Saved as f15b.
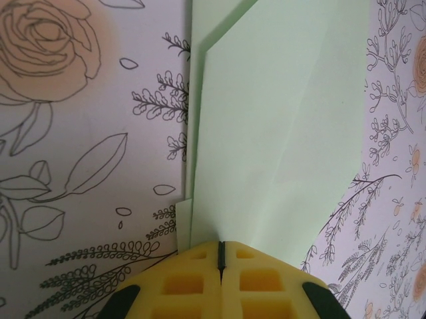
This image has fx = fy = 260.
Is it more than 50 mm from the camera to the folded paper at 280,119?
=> yes
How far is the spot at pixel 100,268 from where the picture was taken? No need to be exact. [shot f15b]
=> approx. 72 mm
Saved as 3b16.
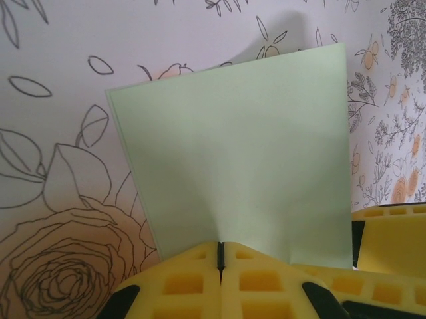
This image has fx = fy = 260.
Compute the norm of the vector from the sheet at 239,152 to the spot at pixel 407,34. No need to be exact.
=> approx. 185 mm
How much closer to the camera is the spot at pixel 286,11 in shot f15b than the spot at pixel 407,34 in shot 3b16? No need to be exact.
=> 95 mm
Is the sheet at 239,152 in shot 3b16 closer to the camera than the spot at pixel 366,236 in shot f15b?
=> yes
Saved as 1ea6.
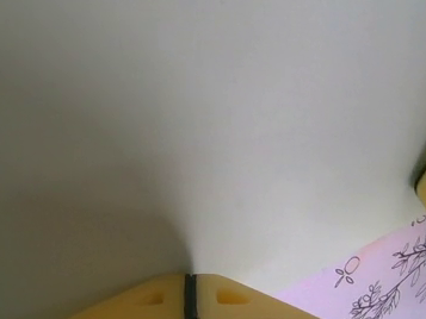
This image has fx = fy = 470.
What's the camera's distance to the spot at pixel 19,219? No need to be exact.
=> approx. 69 mm
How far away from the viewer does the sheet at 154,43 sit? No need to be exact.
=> approx. 71 mm
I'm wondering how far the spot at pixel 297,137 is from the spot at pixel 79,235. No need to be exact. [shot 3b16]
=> approx. 88 mm
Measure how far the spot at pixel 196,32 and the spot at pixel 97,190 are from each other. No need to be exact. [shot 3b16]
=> approx. 54 mm
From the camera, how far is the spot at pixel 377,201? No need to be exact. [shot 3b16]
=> approx. 198 mm
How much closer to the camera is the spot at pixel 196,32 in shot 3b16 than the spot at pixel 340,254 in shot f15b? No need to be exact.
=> 70 mm
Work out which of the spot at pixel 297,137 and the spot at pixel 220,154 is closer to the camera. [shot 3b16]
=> the spot at pixel 220,154
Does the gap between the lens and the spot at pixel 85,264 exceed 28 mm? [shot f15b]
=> yes
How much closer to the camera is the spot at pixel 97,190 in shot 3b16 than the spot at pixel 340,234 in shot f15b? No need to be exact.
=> 79 mm
